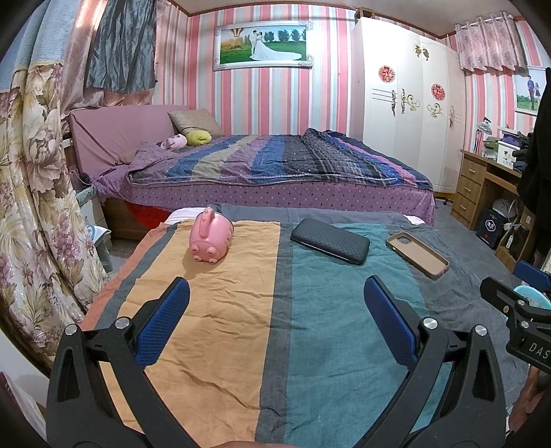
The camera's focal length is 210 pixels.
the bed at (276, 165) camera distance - 0.987 meters.
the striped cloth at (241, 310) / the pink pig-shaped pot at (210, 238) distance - 0.132 meters.
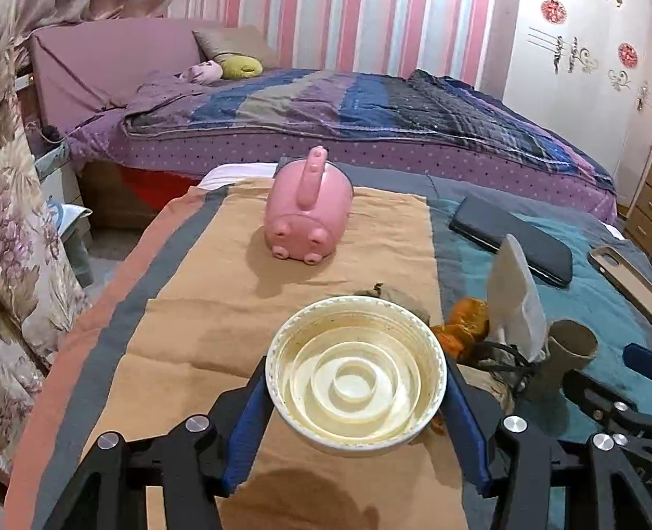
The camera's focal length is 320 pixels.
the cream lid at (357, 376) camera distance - 0.104 meters.
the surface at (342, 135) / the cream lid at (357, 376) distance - 0.800 meters.
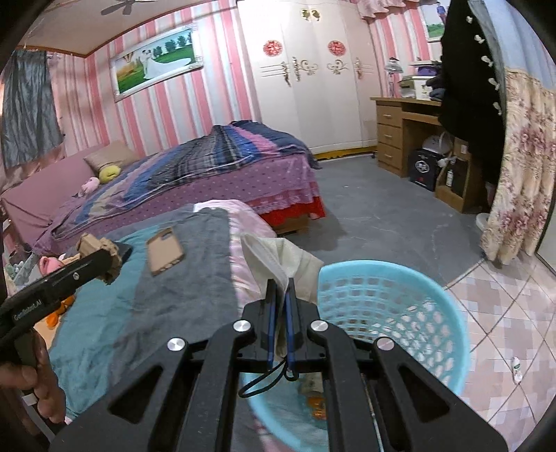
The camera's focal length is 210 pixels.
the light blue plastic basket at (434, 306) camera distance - 0.203 meters.
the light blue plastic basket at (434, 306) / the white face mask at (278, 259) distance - 0.221 meters.
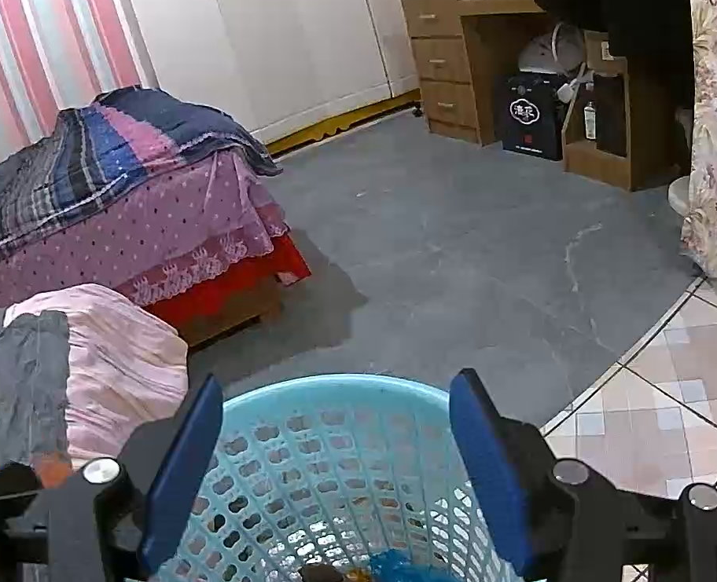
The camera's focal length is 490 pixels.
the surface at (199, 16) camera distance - 1.924 meters.
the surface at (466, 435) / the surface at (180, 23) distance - 2.353 meters.
